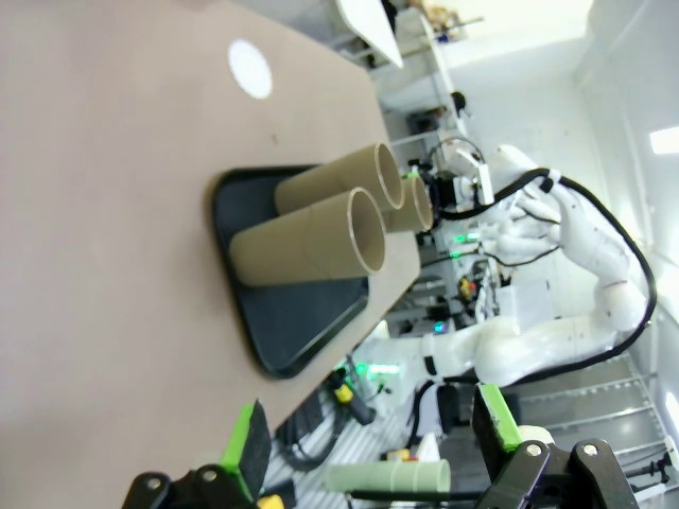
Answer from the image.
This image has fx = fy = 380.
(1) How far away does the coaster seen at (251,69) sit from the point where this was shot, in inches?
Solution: The camera is 20.3 inches from the coaster seen at (251,69).
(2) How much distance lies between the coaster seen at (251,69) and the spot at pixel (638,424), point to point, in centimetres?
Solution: Estimated: 469.5 centimetres.
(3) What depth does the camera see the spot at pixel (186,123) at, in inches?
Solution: 15.3 inches.
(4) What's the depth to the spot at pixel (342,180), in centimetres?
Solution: Maybe 45.7 centimetres.
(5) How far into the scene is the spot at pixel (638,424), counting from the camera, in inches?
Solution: I'd say 118.9 inches.
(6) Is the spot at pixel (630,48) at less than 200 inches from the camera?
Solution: yes
